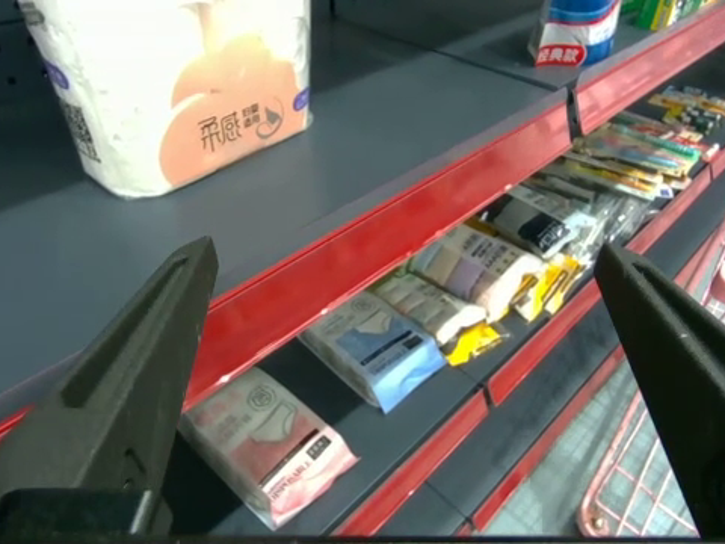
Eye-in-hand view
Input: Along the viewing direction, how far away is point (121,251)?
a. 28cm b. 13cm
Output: a.
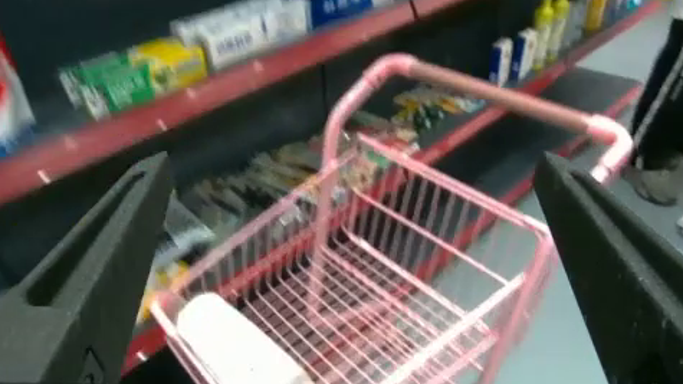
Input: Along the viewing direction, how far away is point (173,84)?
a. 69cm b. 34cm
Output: a.
